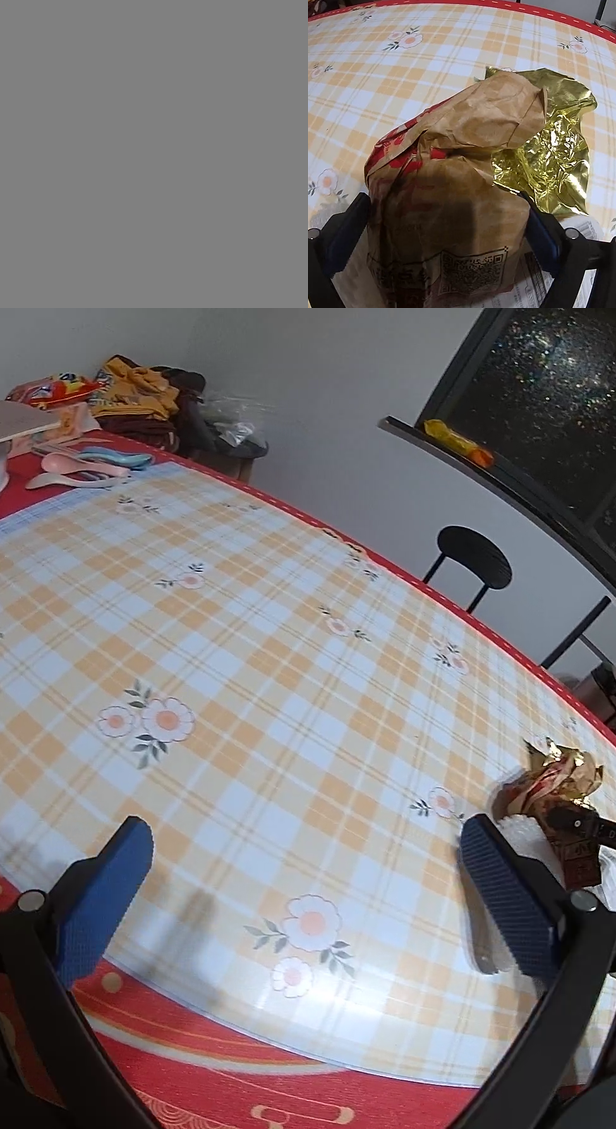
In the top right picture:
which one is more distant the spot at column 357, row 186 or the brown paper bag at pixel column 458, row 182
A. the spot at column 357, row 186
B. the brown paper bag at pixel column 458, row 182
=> A. the spot at column 357, row 186
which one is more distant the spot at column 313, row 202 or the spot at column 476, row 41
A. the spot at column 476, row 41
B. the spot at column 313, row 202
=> A. the spot at column 476, row 41
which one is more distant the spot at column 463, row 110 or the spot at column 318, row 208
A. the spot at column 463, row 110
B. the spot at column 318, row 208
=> B. the spot at column 318, row 208
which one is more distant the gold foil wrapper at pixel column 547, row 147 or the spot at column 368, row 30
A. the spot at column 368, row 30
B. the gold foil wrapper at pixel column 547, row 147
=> A. the spot at column 368, row 30
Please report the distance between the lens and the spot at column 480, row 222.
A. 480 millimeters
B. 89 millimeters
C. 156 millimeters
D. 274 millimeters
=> B. 89 millimeters
